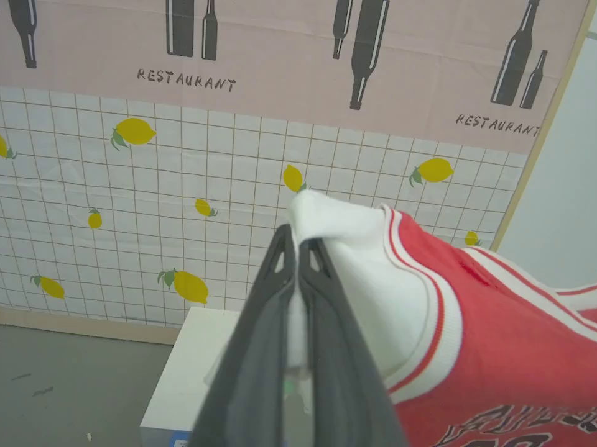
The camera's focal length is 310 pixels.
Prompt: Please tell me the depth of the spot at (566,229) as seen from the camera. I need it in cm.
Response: about 90.2 centimetres

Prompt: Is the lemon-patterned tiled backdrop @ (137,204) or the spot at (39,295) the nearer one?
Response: the lemon-patterned tiled backdrop @ (137,204)

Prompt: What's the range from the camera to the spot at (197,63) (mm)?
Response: about 503 millimetres

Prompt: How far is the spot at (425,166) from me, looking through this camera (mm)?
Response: about 607 millimetres

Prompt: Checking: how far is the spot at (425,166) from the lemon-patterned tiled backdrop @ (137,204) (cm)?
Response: about 59.0 centimetres

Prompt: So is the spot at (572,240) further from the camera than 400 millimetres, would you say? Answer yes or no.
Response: yes

